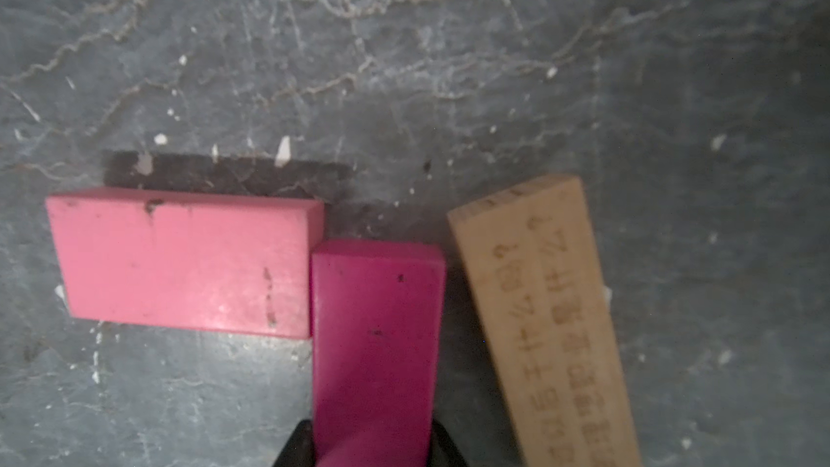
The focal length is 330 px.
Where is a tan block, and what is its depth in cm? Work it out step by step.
Pixel: (547, 347)
Endpoints: (494, 364), (615, 335)
Apparent size = √((615 - 494)² + (364 - 335)²) = 124 px
Real size ≈ 2.5 cm
Distance = focal length · real size / apparent size = 330 · 2.5 / 124 = 6.7 cm
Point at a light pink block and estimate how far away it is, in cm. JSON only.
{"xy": [181, 260], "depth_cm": 7.4}
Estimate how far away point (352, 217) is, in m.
0.08
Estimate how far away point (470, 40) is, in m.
0.07
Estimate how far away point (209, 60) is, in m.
0.08
